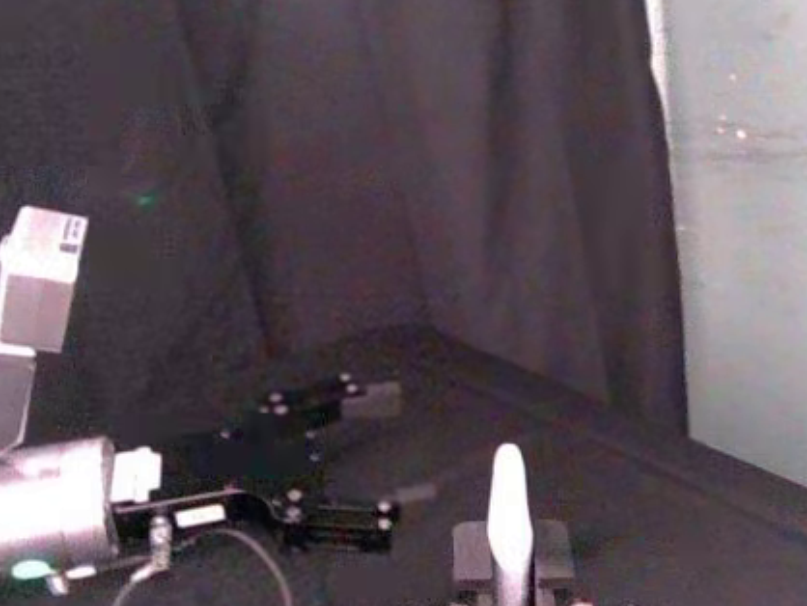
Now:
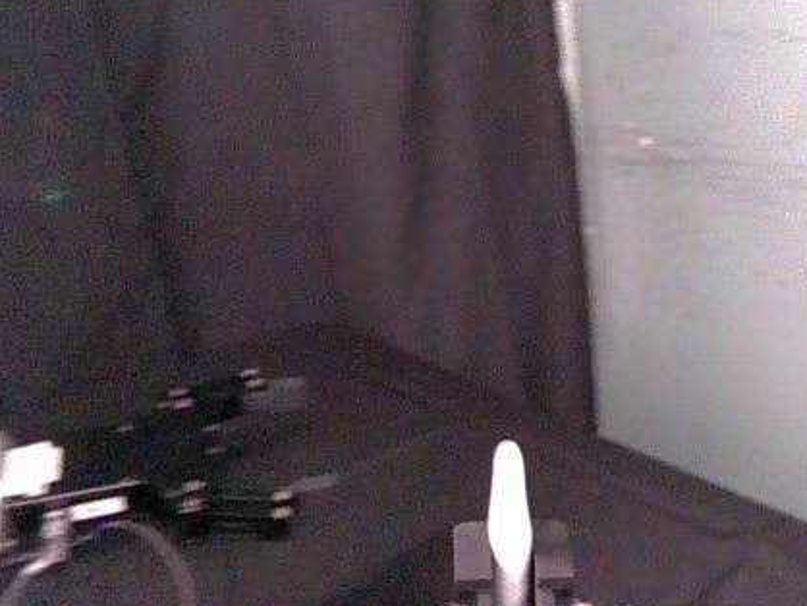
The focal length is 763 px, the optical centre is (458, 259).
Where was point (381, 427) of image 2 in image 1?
[472, 432]
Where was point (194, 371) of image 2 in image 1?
[289, 375]
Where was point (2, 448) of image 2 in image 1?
[108, 453]
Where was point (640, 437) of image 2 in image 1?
[735, 442]
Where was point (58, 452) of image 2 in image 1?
[161, 458]
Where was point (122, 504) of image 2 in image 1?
[224, 512]
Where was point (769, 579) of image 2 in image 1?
out of view
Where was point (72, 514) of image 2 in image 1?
[176, 520]
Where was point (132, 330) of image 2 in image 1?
[222, 333]
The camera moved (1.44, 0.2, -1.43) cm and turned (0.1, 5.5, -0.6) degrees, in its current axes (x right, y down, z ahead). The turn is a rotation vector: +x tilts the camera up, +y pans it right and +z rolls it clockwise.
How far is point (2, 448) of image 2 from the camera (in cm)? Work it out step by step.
Match in image 1: (108, 453)
Lens distortion: small
With the camera's turn undone = (108, 453) rotated by (-0.1, -5.5, 0.6) degrees = (13, 460)
Disparity in y = 460 - 448 = 12 px
Pixels from centre = 460 - 259 = 201 px
Depth = (focal length × move down - pixels from centre × move ahead) / disparity = (763 × 0.2 - 201 × (-1.43)) / 12 = (152.6 - (-287.43)) / 12 = 440.03 / 12 = 36.7 cm
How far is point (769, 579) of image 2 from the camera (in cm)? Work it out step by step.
Match in image 1: out of view, so can't triangulate
Depth ≈ 42.0 cm
